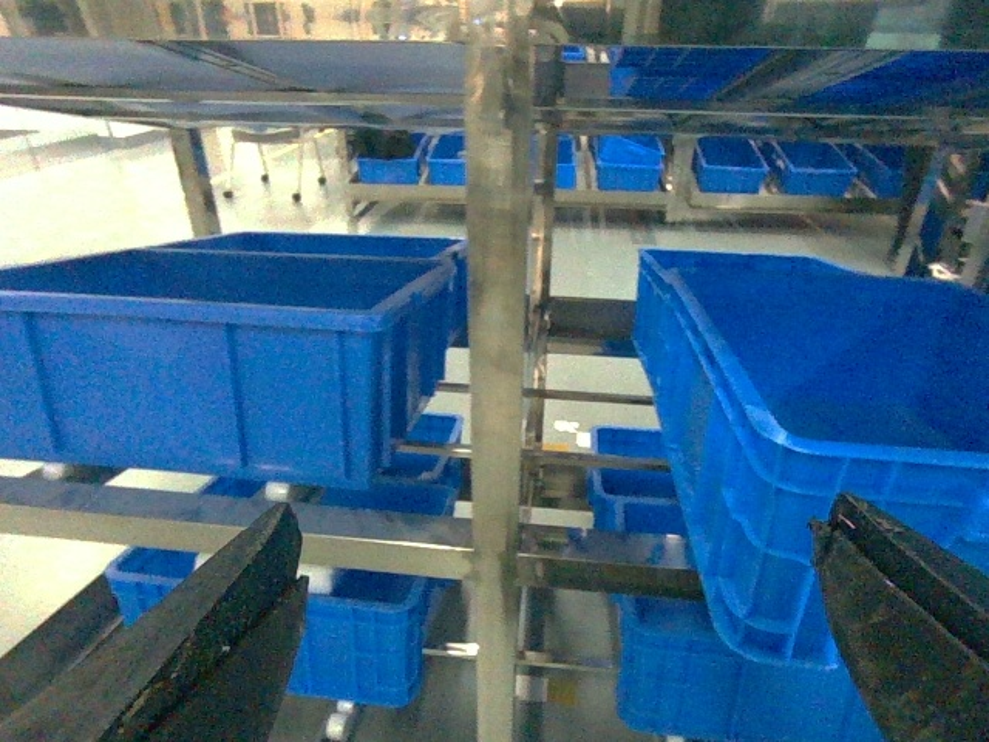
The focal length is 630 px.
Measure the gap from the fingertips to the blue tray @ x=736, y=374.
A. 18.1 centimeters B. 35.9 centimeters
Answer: B
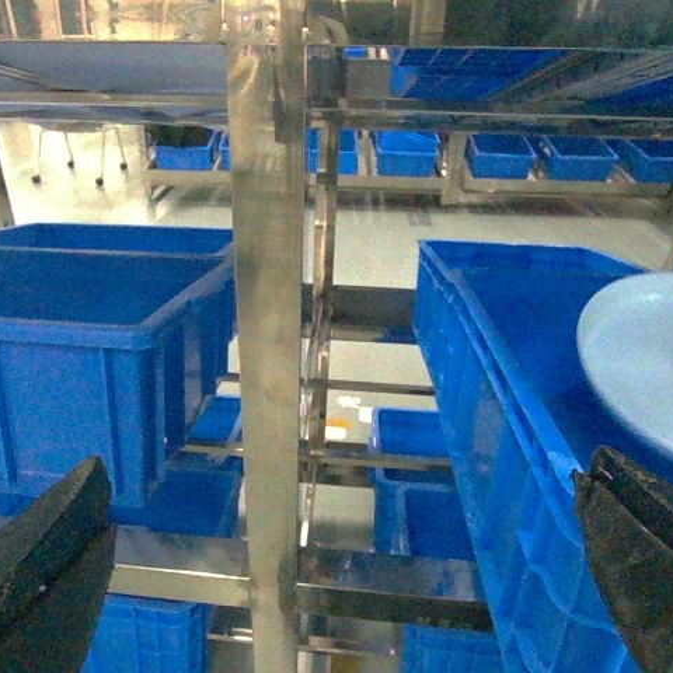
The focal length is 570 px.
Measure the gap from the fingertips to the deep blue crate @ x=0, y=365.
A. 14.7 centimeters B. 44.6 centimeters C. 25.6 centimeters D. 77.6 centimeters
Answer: B
